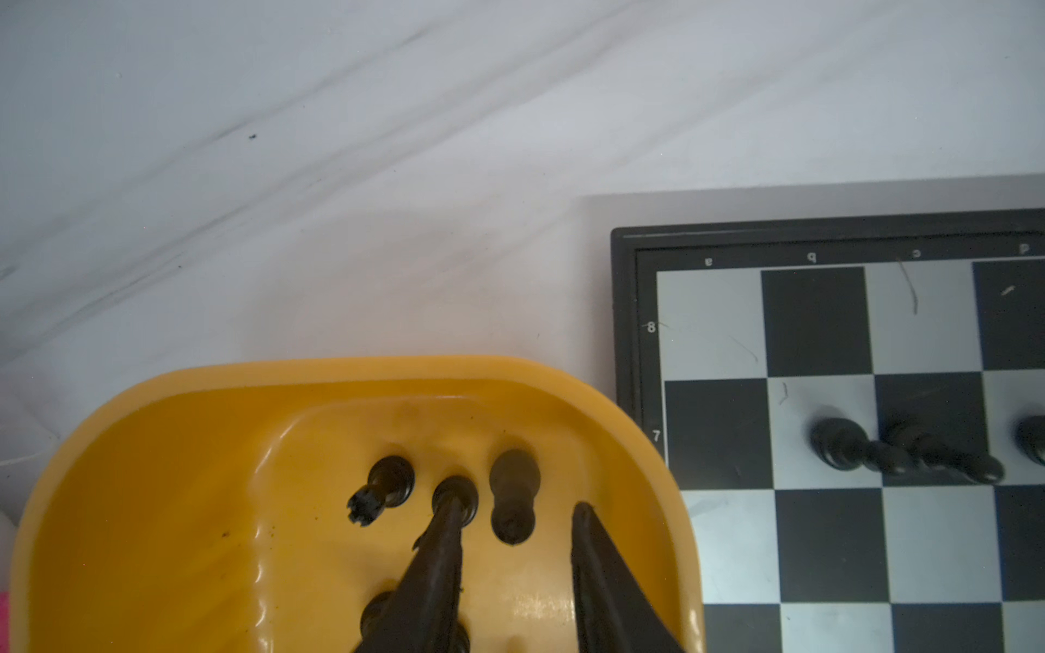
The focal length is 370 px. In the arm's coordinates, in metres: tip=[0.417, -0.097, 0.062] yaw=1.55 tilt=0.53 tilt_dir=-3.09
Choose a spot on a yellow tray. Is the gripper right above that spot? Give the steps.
Yellow tray: pixel (169, 396)
Spot straight below the gripper: (515, 509)
Offset right in the picture ≈ -0.083 m
Offset up in the picture ≈ 0.033 m
Picture right, in the arm's axes = (cos(yaw), sin(yaw)) = (cos(1.55), sin(1.55)) = (0.021, 1.000)
Picture up, in the arm's axes = (-sin(yaw), cos(yaw)) = (-1.000, 0.021)
Move = offset right * picture right + offset up * picture up = -0.083 * (0.021, 1.000) + 0.033 * (-1.000, 0.021) = (-0.035, -0.082) m
New position = tip + move = (0.417, -0.097) + (-0.035, -0.082) = (0.382, -0.179) m
Distance to move = sqrt((-0.035)^2 + (-0.082)^2) = 0.089 m
Lined up (within 0.02 m)? 0.089 >= 0.02, so no
